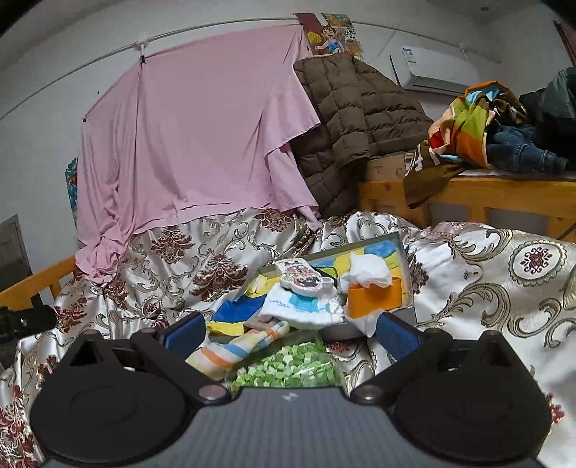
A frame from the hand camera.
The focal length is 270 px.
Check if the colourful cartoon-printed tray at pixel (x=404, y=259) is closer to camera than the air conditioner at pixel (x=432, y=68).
yes
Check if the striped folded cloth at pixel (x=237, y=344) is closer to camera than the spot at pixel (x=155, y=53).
yes
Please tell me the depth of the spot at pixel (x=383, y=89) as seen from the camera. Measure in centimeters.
around 89.5 centimeters
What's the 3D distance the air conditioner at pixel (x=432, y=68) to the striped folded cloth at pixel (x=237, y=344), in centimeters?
around 191.9 centimeters
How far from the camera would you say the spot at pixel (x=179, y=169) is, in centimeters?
around 110.6 centimeters
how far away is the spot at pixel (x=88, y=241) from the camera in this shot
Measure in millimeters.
around 1031 millimeters
